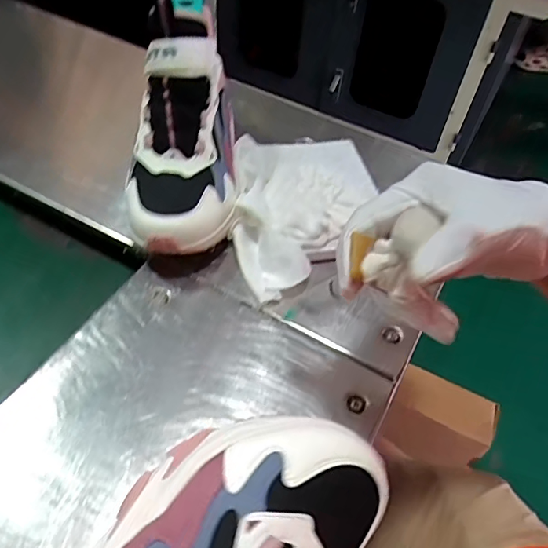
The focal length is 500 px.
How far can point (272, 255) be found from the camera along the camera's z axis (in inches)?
17.04

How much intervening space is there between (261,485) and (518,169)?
2206 mm

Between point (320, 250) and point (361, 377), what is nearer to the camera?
point (361, 377)

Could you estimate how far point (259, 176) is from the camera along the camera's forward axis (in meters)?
0.487

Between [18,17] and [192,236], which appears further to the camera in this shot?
[18,17]

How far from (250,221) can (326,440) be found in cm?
23.0

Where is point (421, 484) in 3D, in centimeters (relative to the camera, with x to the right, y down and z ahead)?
(15.7, 22.4, 53.9)

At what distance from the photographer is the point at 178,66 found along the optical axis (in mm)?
419

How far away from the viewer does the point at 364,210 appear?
282 millimetres

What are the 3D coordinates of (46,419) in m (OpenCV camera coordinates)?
(-0.155, 0.099, 0.344)

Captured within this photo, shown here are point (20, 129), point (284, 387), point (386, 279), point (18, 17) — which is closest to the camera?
point (386, 279)

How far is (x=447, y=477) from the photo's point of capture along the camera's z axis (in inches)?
21.35

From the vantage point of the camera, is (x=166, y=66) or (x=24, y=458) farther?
(x=166, y=66)

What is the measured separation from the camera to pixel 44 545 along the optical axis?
11.73 inches

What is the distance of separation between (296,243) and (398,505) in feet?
0.993

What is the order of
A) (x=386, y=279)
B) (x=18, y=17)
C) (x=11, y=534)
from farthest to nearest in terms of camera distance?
(x=18, y=17)
(x=11, y=534)
(x=386, y=279)

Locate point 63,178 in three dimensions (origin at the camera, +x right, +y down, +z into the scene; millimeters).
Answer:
(-559, -253, 1338)

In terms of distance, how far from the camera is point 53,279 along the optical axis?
47.5 cm

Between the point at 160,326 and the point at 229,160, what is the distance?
17.3cm

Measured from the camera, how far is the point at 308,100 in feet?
5.884

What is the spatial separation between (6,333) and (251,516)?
0.304 m

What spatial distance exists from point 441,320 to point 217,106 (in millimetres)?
291

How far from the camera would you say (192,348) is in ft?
1.291
